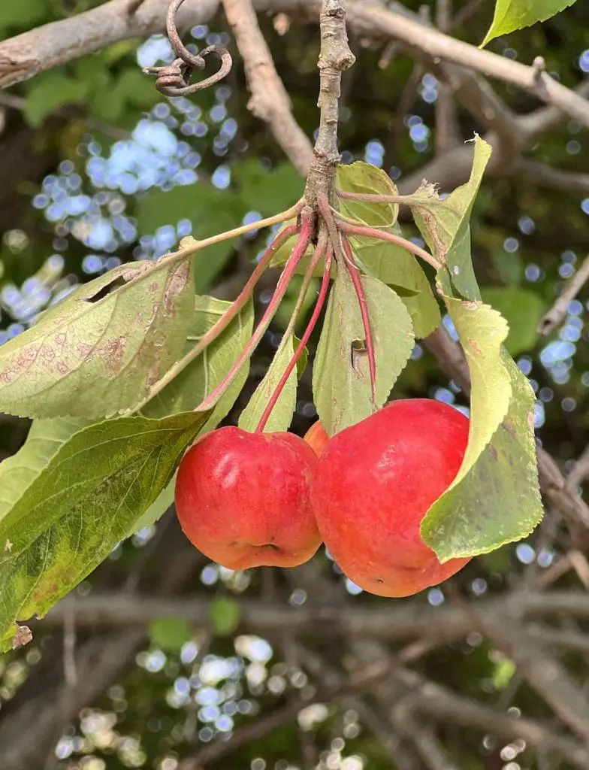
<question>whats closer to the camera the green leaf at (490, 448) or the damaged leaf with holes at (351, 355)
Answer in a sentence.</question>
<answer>In the depth comparison of the green leaf at (490, 448) and the damaged leaf with holes at (351, 355), the closer one is the green leaf.</answer>
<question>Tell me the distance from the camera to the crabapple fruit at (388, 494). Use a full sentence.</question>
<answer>The distance between the camera and the crabapple fruit at (388, 494) comes out to 22.0cm.</answer>
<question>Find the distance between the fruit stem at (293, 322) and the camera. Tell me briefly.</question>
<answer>The scene depth at the fruit stem at (293, 322) is 25.7cm.</answer>
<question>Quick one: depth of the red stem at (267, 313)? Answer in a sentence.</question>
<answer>Relative to the camera, the red stem at (267, 313) sits at a depth of 25.0cm.</answer>
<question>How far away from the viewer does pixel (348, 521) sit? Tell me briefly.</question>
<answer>From the lens, pixel (348, 521) is about 22.2cm away.</answer>
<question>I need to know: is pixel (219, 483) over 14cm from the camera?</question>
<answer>Yes</answer>
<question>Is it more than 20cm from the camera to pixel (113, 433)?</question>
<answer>Yes</answer>
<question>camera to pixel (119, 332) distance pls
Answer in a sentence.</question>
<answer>As far as I can tell, pixel (119, 332) is 26.0cm from the camera.</answer>
